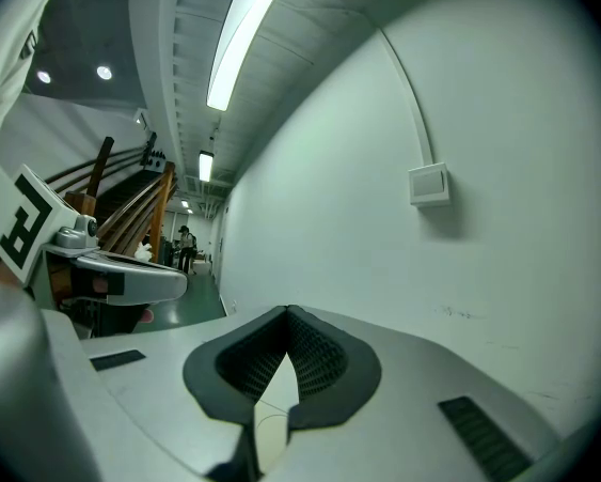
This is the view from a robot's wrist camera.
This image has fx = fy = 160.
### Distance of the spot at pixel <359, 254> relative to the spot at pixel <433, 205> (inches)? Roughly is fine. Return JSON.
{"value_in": 10}

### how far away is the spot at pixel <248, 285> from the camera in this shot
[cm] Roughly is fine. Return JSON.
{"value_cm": 137}

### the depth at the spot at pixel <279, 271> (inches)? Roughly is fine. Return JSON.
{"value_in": 36}

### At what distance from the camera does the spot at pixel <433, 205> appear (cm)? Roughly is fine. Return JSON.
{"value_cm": 31}

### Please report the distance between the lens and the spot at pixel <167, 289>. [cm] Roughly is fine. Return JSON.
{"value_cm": 11}

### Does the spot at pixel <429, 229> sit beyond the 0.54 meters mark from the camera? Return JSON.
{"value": false}

